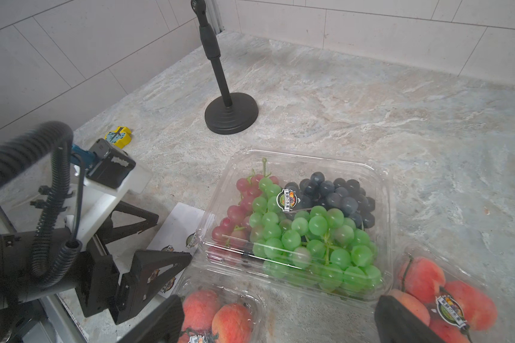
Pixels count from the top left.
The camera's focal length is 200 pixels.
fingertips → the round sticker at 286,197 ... 12 centimetres
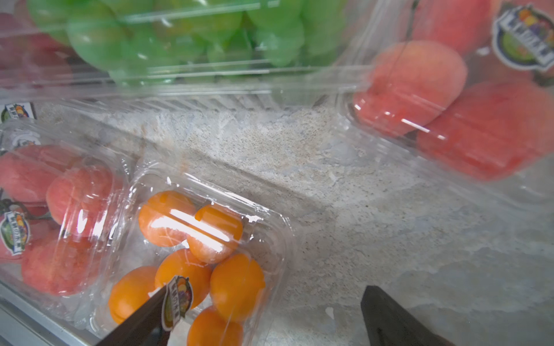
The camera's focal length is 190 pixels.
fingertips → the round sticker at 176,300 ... 4 centimetres
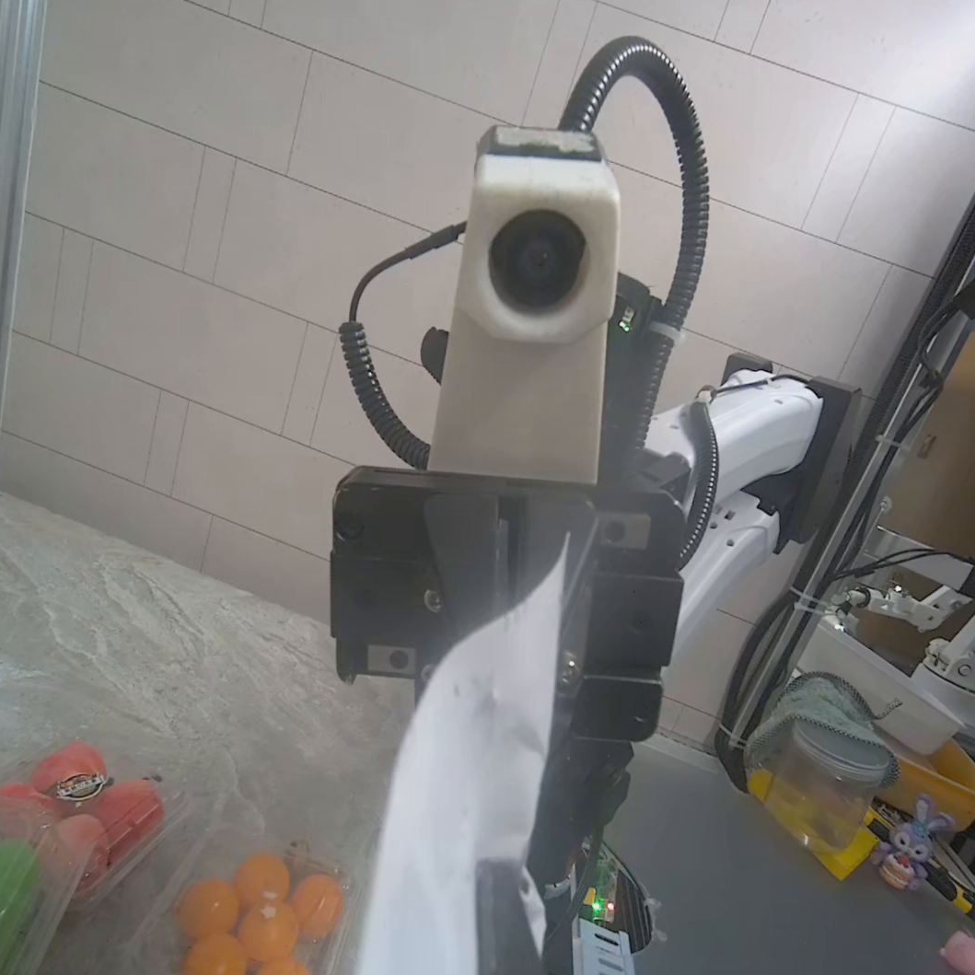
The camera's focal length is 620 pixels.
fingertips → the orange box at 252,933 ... 30 centimetres
